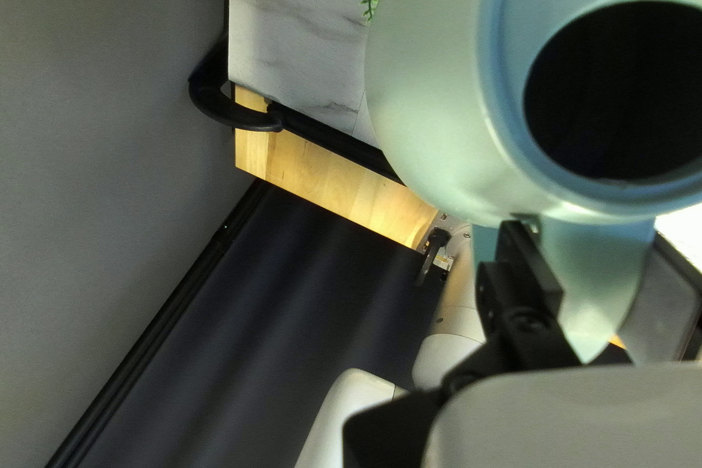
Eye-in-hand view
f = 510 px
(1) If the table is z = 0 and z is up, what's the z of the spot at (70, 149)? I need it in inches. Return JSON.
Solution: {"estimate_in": 7.9}
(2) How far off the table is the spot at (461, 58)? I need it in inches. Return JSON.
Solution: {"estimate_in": 12.0}
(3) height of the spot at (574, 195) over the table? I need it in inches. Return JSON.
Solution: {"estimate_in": 12.4}
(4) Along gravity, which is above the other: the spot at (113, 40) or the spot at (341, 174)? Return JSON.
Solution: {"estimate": "spot at (113, 40)"}
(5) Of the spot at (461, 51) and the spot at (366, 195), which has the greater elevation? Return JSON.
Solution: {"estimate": "spot at (461, 51)"}
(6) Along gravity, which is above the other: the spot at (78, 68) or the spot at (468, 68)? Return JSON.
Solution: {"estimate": "spot at (468, 68)"}
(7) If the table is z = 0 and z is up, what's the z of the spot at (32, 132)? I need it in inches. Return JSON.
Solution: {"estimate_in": 8.9}
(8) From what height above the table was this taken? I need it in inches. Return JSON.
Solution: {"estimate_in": 15.8}
